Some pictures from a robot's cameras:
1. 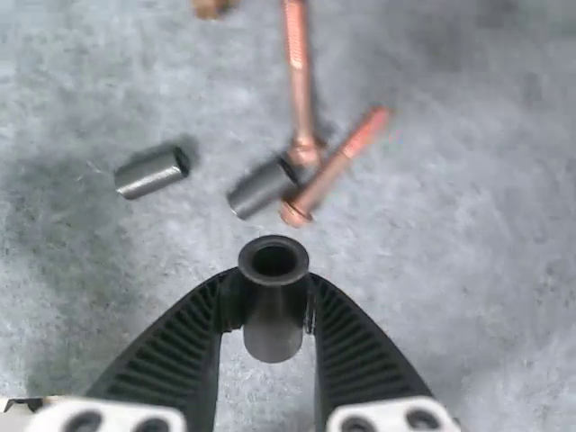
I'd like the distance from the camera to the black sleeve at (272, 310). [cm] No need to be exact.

11

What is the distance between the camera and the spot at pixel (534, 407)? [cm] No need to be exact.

27

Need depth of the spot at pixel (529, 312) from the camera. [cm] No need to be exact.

24

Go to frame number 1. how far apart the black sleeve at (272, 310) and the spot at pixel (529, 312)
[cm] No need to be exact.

20

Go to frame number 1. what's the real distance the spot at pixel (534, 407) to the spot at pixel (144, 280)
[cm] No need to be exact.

27

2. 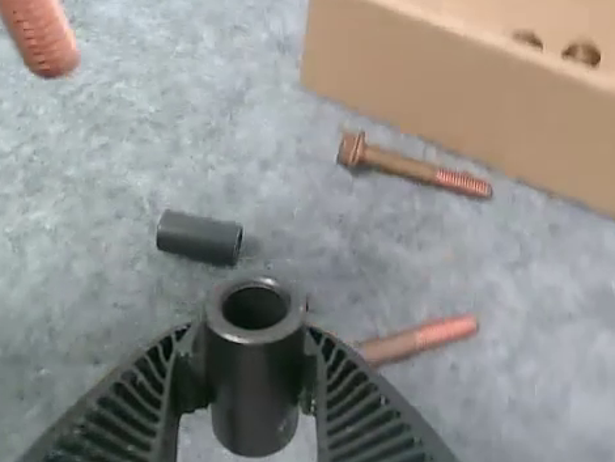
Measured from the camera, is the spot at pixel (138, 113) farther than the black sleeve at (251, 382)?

Yes

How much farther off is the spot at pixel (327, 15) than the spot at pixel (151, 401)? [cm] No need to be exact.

17

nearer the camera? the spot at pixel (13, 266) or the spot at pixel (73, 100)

spot at pixel (13, 266)

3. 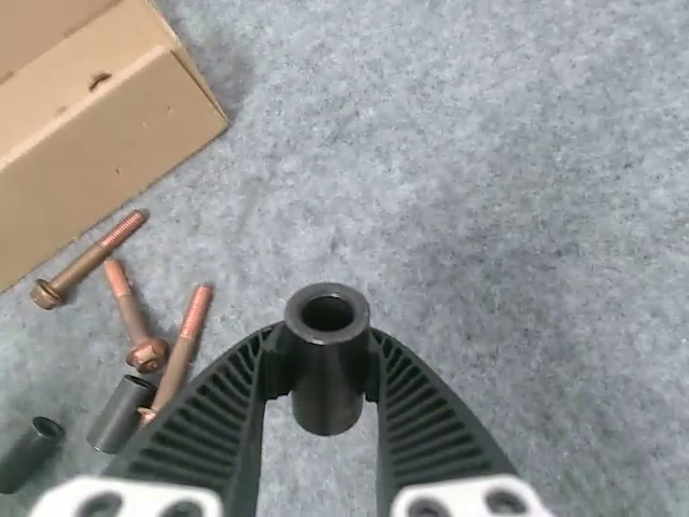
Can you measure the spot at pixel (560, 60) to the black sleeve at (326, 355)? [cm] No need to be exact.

23

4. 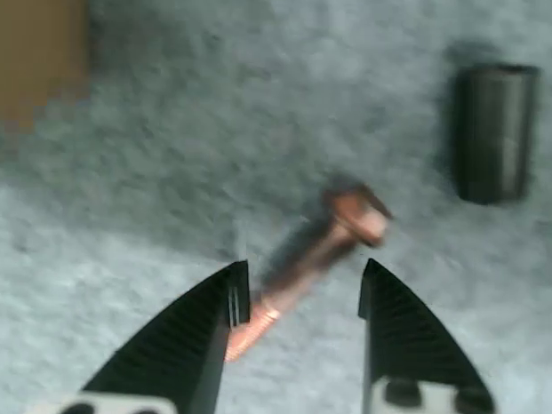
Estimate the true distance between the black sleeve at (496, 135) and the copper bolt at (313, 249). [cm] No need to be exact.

6

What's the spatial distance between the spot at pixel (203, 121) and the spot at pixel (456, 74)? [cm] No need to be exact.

7

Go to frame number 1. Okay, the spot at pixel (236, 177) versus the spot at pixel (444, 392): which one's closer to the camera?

spot at pixel (236, 177)

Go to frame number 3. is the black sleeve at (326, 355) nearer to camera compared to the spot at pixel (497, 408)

Yes

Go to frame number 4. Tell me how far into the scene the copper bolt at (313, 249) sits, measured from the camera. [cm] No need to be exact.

13

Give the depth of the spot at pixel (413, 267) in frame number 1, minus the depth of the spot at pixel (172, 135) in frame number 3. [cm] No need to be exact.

-5

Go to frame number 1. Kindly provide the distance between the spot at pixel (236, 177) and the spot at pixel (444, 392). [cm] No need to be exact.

19

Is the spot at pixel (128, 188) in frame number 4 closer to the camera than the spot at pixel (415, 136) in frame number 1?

Yes

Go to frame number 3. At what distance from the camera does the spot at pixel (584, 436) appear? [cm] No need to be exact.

20

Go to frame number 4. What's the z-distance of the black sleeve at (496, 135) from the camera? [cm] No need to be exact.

10

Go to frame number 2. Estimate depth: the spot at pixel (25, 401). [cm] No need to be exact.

22

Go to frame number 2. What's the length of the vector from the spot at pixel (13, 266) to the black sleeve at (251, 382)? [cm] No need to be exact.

18

